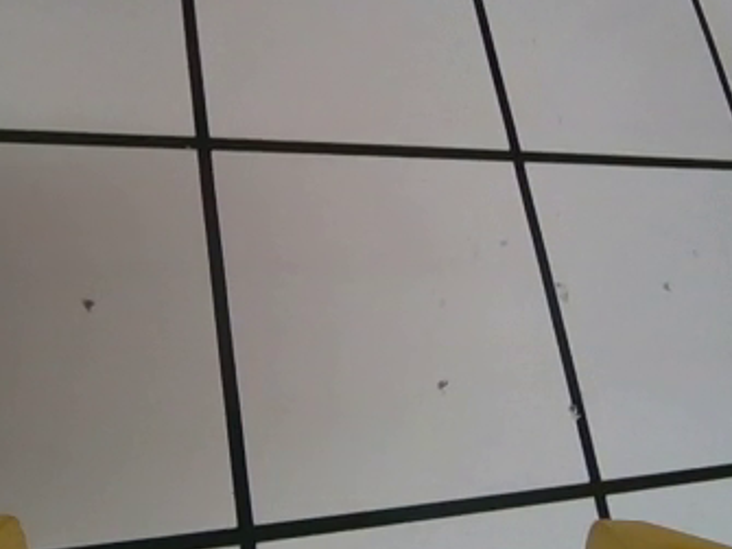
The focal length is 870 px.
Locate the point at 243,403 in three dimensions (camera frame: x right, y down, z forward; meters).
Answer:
(-0.030, 0.031, 0.208)

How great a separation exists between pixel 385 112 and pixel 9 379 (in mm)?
130

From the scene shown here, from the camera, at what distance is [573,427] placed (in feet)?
0.81

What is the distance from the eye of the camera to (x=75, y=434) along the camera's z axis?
190 mm

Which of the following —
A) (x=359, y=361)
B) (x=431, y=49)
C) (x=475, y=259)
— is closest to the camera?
(x=359, y=361)

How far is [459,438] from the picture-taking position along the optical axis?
229 mm

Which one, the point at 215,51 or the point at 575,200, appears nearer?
the point at 215,51

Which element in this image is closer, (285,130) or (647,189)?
(285,130)

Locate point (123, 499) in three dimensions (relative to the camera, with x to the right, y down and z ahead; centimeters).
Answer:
(-5.4, 5.0, 18.9)

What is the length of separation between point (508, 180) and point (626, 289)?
0.05 meters

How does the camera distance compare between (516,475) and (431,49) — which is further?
(431,49)

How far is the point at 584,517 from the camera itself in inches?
9.33

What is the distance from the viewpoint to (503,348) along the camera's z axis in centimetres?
24.5

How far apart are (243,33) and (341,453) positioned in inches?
4.75

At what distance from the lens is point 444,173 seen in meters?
0.26

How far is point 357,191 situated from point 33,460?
0.11 meters

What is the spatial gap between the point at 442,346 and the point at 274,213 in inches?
2.27

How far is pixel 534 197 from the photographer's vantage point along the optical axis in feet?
0.88

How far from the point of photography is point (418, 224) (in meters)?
0.25

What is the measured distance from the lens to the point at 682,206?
29.3 cm

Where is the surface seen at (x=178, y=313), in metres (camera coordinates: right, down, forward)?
(-0.046, 0.010, 0.209)

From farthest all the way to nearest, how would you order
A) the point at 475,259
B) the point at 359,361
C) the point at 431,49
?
the point at 431,49, the point at 475,259, the point at 359,361
